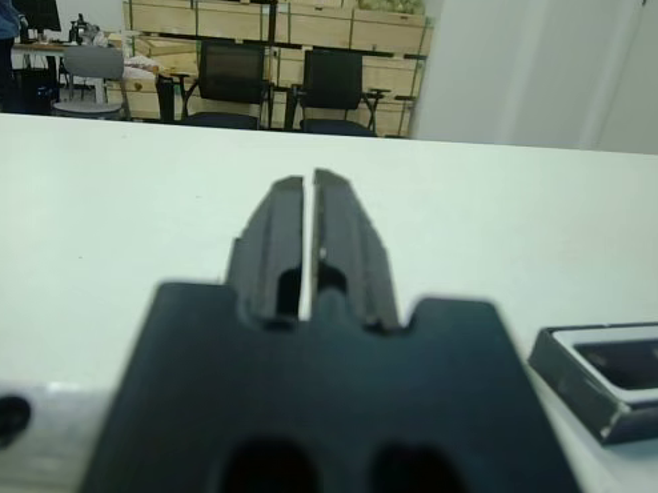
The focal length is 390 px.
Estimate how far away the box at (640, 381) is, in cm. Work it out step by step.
Actual span: about 5.9 cm
Endpoints: (637, 324), (643, 438)
Span in the image = sqrt((643 - 637)^2 + (438 - 324)^2) = 114 px
Distance = focal length * actual span / span in the image = 390 * 5.9 / 114 = 20.2 cm
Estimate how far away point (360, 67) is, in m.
3.115
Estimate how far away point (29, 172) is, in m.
0.438
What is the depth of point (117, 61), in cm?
300.4
